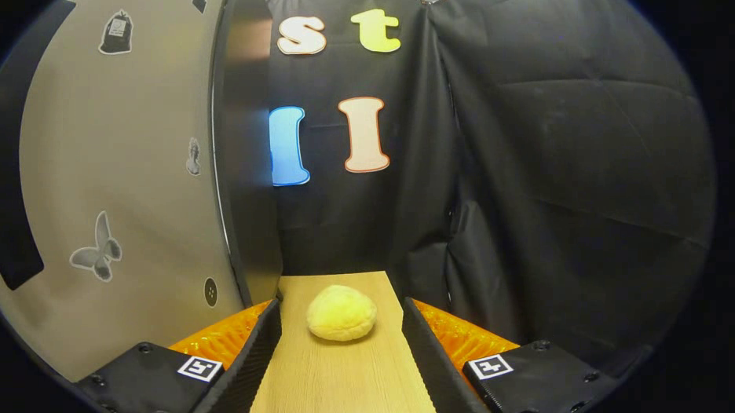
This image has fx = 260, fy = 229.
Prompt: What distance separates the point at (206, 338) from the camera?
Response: 8.3 centimetres

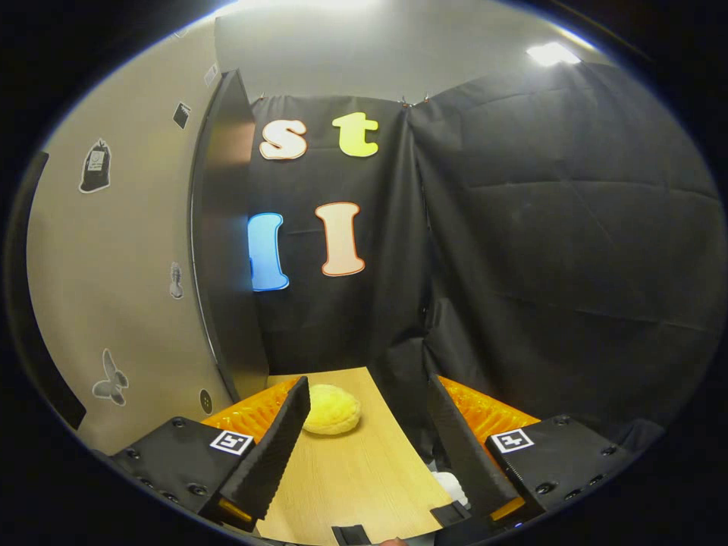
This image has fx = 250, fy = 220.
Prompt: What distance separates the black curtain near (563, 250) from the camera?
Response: 43.4 centimetres

